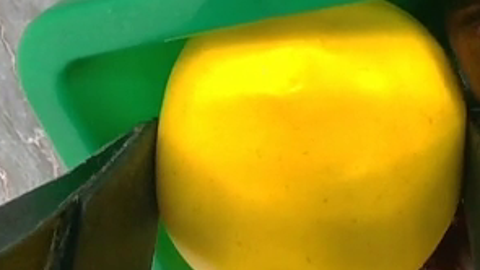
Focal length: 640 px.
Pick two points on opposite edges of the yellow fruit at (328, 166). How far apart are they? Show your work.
Actual span ≈ 6.5 cm
Opposite edges: (158, 198), (464, 142)
Span in pixels = √((464 − 158)² + (198 − 142)²) = 311 px
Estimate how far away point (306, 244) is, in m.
0.12
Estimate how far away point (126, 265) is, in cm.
11.3
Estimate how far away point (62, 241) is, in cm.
8.7
